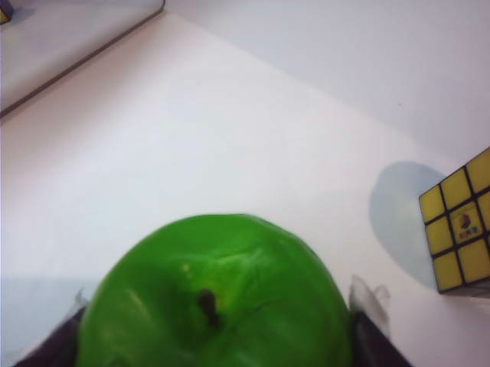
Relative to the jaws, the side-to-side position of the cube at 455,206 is 10.8 centimeters right.
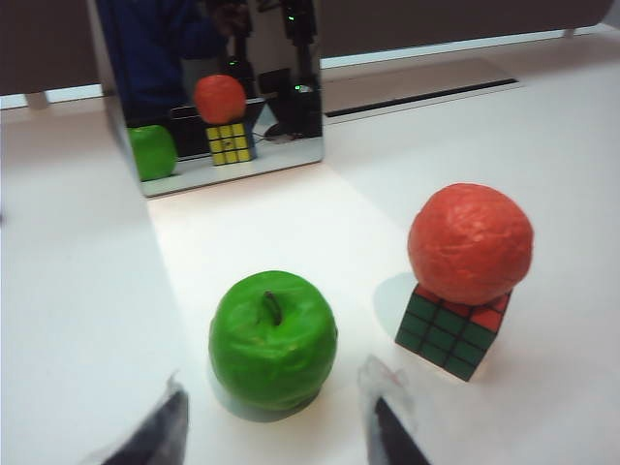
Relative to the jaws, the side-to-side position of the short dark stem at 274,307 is 1.8 centimeters left.
